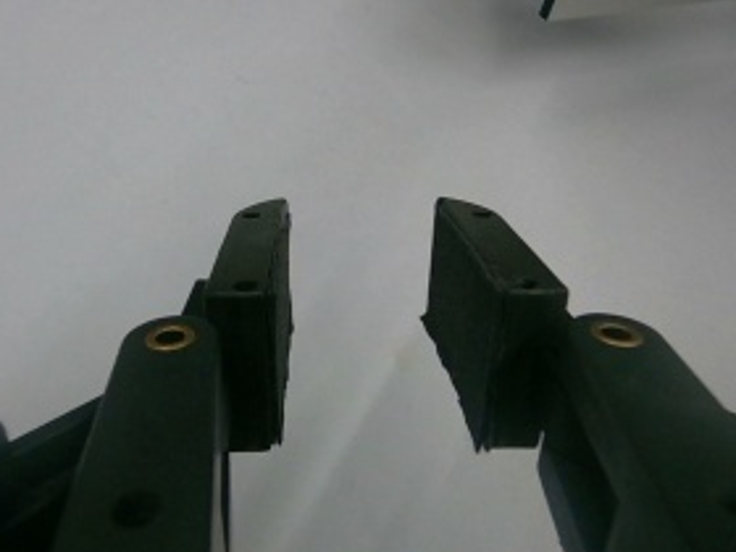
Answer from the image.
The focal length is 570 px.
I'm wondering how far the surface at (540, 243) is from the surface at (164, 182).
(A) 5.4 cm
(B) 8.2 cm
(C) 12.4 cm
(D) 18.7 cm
C
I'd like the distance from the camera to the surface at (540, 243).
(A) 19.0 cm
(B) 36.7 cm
A
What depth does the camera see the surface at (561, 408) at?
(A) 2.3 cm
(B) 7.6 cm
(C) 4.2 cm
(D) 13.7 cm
B
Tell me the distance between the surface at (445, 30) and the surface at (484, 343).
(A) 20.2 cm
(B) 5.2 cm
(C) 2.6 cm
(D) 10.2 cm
A
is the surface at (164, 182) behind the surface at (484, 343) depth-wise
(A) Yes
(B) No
A
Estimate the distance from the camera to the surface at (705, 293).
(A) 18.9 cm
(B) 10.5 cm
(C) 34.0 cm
A
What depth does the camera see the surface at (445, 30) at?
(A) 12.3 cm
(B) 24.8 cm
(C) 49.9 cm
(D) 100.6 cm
B
